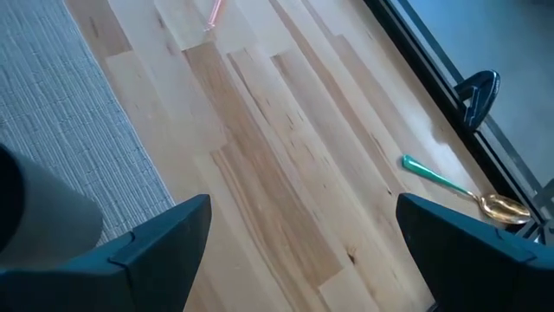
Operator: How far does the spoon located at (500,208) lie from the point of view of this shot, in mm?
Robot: That's 351mm.
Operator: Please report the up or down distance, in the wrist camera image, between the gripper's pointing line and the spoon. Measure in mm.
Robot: Roughly 128mm down.
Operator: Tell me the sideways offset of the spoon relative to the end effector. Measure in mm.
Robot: Estimate: 266mm right.
